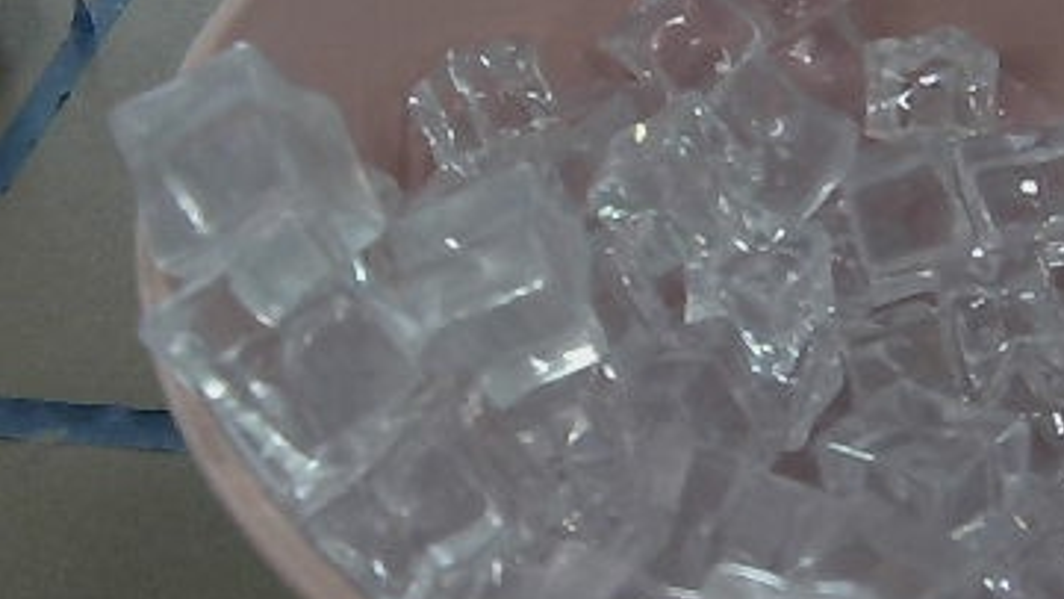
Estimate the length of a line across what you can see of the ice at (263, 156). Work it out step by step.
Physical span ≈ 2.8 cm
Opposite edges: (138, 194), (347, 132)
Span in the image = √((347 - 138)² + (194 - 132)²) = 218 px
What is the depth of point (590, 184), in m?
0.21
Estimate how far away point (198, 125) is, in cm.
15.9
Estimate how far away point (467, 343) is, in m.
0.17
